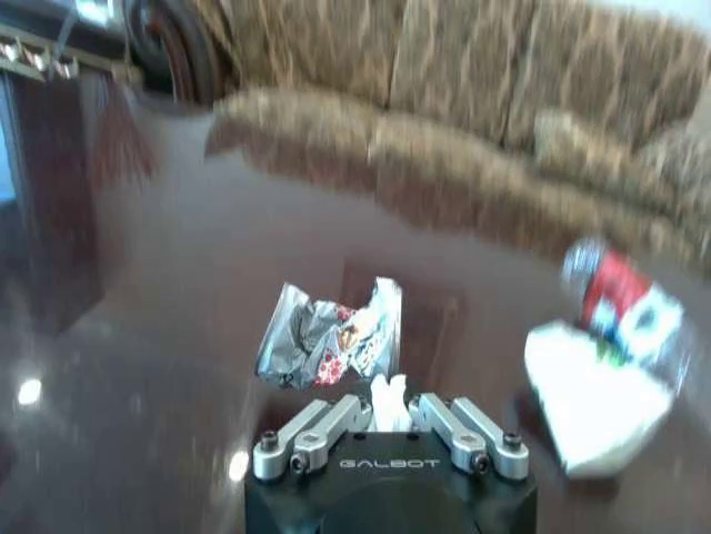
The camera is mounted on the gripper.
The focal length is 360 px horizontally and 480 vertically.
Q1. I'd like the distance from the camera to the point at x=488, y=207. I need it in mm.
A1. Maybe 773 mm.

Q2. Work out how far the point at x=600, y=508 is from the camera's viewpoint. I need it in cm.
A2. The point at x=600, y=508 sits about 27.6 cm away.

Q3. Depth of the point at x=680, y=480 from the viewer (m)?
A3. About 0.316 m from the camera.

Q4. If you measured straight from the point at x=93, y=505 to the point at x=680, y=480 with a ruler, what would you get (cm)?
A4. Approximately 44.7 cm.

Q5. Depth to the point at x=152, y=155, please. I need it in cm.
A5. It's 57.2 cm away.

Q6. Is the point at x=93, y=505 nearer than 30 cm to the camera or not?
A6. Yes

